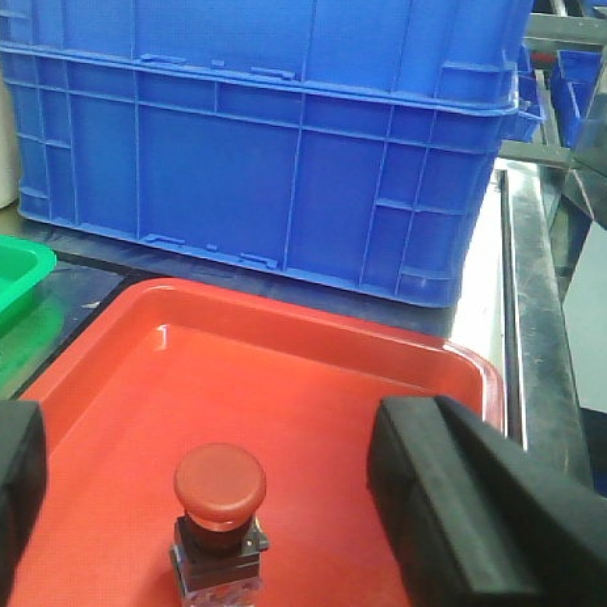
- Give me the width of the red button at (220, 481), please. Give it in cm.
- Approximately 4 cm.
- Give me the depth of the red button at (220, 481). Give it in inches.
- Approximately 11 in.
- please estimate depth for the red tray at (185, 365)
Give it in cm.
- Approximately 45 cm.
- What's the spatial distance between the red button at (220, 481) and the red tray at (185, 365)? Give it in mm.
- Approximately 185 mm.
